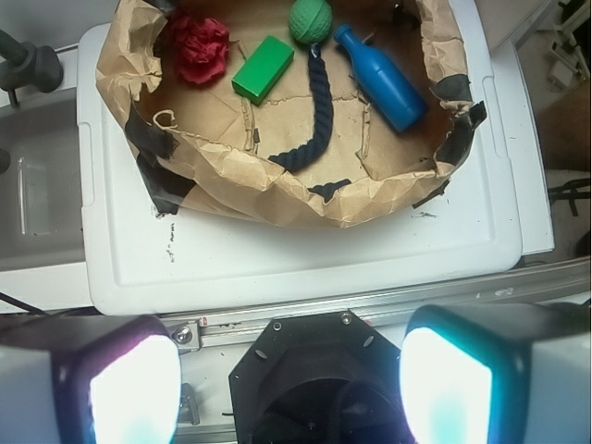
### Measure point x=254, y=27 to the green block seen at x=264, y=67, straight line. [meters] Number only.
0.049

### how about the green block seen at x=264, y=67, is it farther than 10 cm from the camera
yes

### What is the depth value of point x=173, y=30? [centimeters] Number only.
25.4

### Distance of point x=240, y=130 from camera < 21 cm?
no

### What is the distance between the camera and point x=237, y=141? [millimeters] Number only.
280

